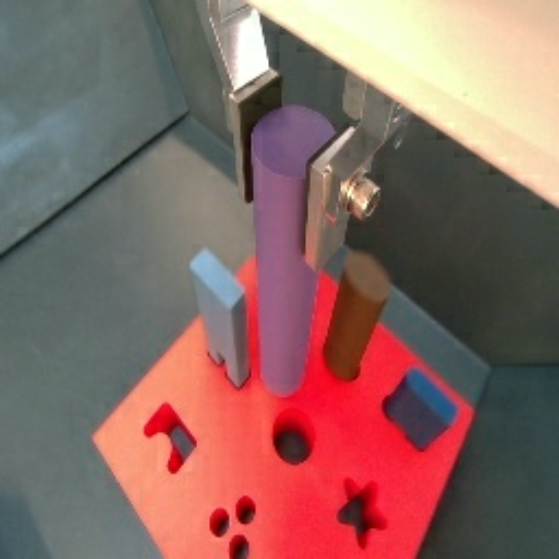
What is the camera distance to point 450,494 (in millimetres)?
300

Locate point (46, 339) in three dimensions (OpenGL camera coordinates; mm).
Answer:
(-246, -49, -367)

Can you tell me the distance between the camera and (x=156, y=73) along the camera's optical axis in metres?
0.506

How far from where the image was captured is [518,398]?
0.319 metres

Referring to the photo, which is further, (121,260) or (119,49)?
(119,49)

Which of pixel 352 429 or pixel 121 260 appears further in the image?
pixel 121 260

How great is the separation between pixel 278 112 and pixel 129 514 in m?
0.293

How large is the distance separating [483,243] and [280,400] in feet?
0.693

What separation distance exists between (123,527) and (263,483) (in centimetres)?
13.2

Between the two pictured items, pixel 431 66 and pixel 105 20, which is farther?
pixel 105 20

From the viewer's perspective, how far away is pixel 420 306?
15.57 inches

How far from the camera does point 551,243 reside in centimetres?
26.8

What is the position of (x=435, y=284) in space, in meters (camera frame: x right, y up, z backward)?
(0.175, -0.005, -0.365)

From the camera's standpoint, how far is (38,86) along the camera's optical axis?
1.405 ft

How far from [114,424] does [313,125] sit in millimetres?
251

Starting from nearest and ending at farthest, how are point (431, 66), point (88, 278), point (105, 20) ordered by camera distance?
point (431, 66) < point (88, 278) < point (105, 20)

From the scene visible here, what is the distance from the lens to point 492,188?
0.279 metres

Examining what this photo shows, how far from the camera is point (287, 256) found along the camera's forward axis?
0.470ft

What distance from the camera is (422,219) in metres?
0.338

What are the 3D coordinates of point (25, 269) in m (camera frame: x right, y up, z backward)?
(-0.298, 0.009, -0.406)

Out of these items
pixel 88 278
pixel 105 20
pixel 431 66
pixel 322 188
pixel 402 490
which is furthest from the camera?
pixel 105 20

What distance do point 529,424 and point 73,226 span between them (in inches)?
20.65

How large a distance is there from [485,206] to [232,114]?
0.836ft
